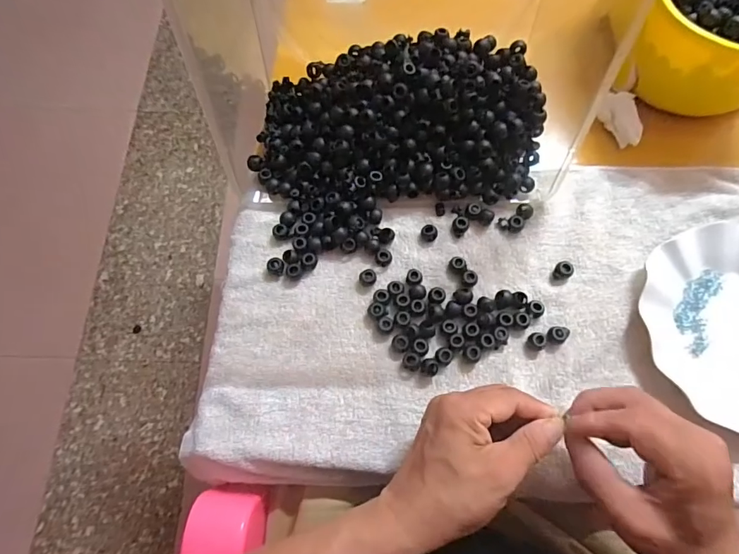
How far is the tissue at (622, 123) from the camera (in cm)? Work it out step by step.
Opposite edges: (621, 91), (621, 148)
Actual size ≈ 5.8 cm
Size in the image = 148 - 91 = 57 px
Focal length ≈ 450 px
Distance = focal length × actual size / size in the image = 450 × 5.8 / 57 = 45.8 cm
